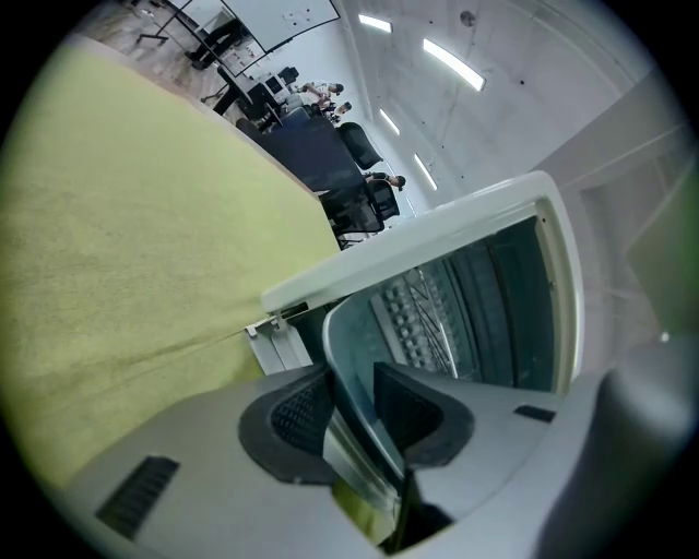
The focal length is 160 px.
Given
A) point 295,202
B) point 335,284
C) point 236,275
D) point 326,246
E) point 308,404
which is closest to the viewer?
point 308,404

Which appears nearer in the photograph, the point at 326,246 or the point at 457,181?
the point at 326,246

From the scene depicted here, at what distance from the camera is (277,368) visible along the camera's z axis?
0.106 meters

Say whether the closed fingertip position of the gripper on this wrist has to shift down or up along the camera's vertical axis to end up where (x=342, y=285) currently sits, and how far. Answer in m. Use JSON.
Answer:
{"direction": "up", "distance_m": 0.051}

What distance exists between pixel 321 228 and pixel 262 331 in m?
0.373

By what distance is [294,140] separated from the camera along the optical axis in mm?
700

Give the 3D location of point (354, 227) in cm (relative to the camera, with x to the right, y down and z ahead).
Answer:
(2.4, -47.8, 140.7)

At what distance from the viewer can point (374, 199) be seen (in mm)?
1112

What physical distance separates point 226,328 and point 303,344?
0.213 ft

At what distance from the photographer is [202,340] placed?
0.285ft

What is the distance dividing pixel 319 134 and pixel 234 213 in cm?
95.0

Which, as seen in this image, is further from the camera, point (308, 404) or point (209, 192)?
point (209, 192)

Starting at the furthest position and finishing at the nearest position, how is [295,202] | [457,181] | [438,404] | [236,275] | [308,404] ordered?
1. [457,181]
2. [295,202]
3. [236,275]
4. [308,404]
5. [438,404]

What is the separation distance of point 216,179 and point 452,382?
27.3cm

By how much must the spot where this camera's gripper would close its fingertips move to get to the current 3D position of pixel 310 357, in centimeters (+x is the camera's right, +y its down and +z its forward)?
(-4.6, 1.7, 3.5)

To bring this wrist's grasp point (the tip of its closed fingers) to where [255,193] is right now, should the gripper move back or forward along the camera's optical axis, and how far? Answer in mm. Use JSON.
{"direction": "forward", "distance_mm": 94}

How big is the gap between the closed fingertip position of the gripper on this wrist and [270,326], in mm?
73

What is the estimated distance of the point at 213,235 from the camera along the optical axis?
0.405 ft

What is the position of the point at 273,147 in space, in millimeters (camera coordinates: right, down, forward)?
(-401, -693, 669)

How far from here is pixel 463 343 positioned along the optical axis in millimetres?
311

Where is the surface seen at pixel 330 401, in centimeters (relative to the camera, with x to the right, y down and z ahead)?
(-1.5, 8.1, 9.8)

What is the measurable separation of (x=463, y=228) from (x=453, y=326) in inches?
12.30

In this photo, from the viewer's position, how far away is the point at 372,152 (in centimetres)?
82.6

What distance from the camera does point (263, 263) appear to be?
0.587ft

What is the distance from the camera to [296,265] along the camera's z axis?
9.66 inches

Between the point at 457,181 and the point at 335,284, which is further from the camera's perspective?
the point at 457,181

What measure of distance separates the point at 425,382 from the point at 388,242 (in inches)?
3.13
